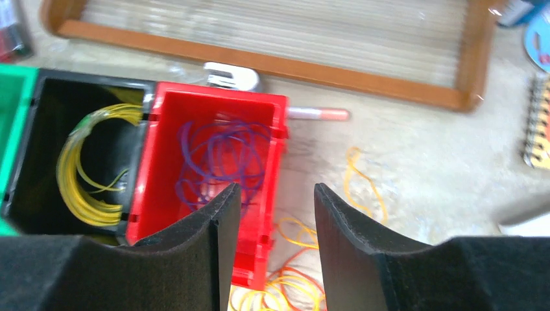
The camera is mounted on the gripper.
Query: Measure the straight-line distance from the pink pen @ (x=318, y=115) to point (x=370, y=178). [metres] Return JSON.
Result: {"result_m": 0.089}
Query: Measure the straight-line distance from the red bin @ (x=276, y=107) to point (x=12, y=188). [metres] Return JSON.
Result: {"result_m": 0.247}
Query: Measure the straight-line distance from point (x=114, y=53) to point (x=179, y=188). [metres] Return JSON.
Result: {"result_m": 0.199}
Query: Measure the straight-line distance from point (x=45, y=116) to point (x=160, y=30). [metres] Return JSON.
Result: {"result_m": 0.165}
Query: What's the camera's distance to the red bin @ (x=276, y=107)? [metres] Return JSON.
Result: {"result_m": 0.244}
Query: Under 0.17 m from the camera, the pink pen @ (x=318, y=115)? Return JSON.
Result: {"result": false}
Query: So how far away from us is point (x=370, y=178) in this picture? [metres] Return JSON.
Result: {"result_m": 0.307}
